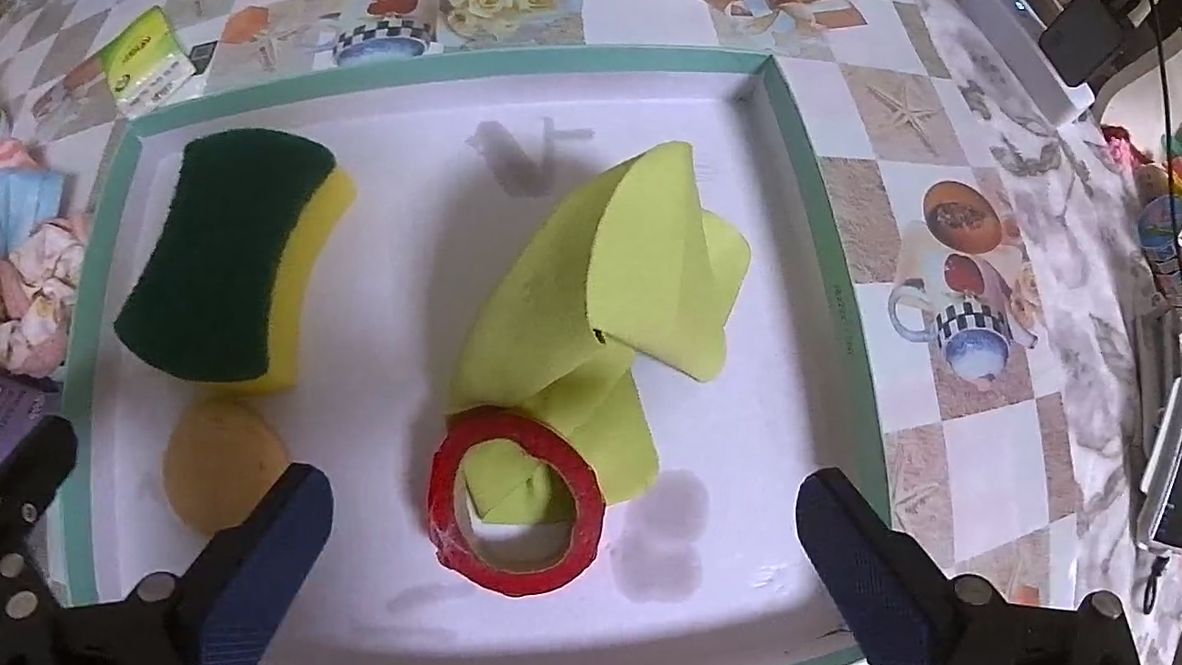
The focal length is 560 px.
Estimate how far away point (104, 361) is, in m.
0.177
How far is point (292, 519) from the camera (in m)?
0.087
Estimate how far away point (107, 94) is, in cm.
23.9
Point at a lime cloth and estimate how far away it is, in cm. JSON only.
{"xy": [627, 268], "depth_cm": 12.8}
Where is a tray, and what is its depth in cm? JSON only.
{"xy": [385, 639], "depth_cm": 16.0}
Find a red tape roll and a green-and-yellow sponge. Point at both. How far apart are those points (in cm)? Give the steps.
Red tape roll: pixel (481, 425), depth ≈ 16.3 cm
Green-and-yellow sponge: pixel (213, 309), depth ≈ 16.4 cm
Offset in the image plane ≈ 10.0 cm
Depth offset = 16.4 - 16.3 = 0.1 cm
Straight-line distance = √(offset in the image plane² + depth offset²) = √(10.0² + 0.1²) = 10.0 cm
